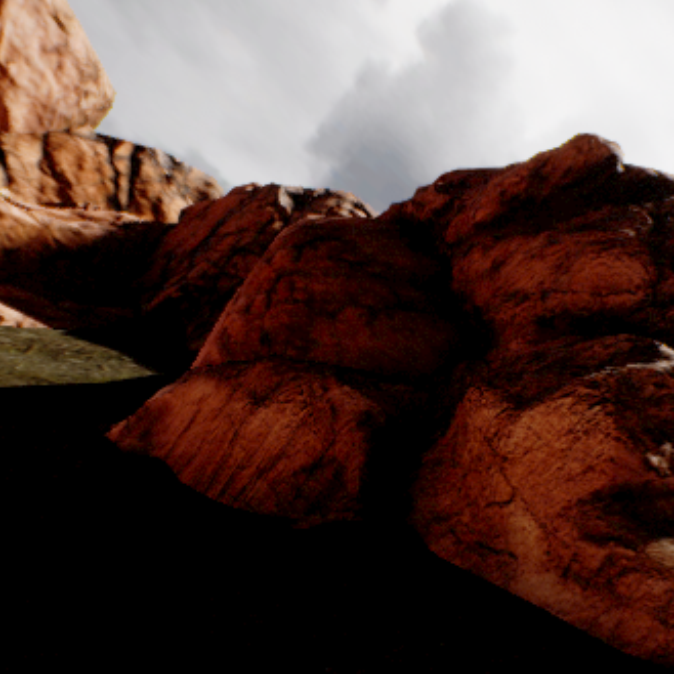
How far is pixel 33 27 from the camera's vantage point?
57110 millimetres

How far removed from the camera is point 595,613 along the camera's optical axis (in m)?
6.04

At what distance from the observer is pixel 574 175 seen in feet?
36.2

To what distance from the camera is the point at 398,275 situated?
1285 cm

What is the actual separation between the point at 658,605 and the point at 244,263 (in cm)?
2763

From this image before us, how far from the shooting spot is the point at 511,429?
768 centimetres

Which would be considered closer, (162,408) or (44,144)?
(162,408)

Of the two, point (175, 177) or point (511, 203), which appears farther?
point (175, 177)

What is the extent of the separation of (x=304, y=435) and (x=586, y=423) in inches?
195

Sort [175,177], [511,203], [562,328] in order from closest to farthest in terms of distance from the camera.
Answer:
[562,328] → [511,203] → [175,177]

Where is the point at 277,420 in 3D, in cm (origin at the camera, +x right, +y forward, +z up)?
(-97, 1093, -146)

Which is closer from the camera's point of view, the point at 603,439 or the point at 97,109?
the point at 603,439

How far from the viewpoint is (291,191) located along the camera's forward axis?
3680 cm

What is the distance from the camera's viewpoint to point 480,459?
812 centimetres

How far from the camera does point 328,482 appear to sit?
10.3 meters

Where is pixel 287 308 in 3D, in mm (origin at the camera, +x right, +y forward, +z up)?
(-906, 12777, 476)

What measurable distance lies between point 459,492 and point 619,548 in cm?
264

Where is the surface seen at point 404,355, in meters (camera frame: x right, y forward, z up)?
(1.26, 11.98, -0.39)

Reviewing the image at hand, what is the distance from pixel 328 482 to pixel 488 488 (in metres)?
3.18

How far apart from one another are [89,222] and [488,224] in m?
29.4

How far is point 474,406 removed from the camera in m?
8.39

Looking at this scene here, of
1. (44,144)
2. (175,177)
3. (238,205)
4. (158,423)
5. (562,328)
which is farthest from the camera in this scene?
(175,177)

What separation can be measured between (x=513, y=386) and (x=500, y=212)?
432cm
